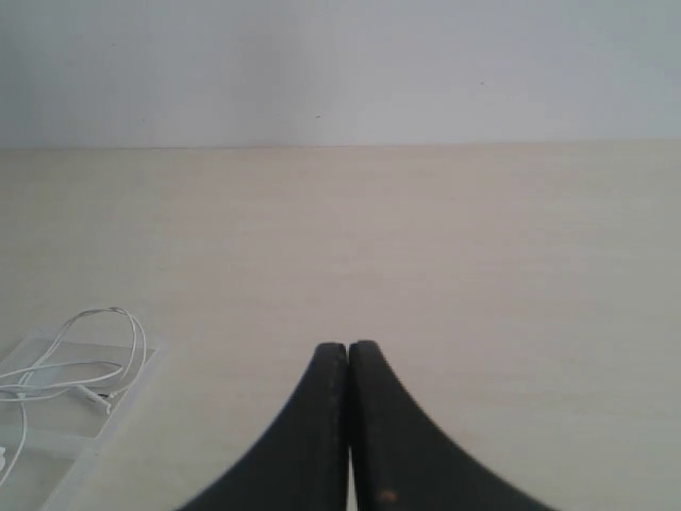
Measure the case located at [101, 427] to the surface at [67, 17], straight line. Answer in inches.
22.6
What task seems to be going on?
It may involve handling the white cable and its tray, but the gripper isn't holding anything visible, so the task isn't clear.
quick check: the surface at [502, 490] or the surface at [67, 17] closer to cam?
surface at [502, 490]
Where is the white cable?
The white cable is in the clear or whitish tray on the table.
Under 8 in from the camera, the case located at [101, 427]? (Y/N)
N
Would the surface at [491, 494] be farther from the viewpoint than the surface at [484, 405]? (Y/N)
N
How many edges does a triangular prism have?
A triangular prism has nine edges.
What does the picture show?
A dark gripper points over a mostly bare, light wood-toned table, with a clear or whitish tray holding a white cable at the lower left and a pale wall behind.
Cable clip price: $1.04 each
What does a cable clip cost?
$1.04 each
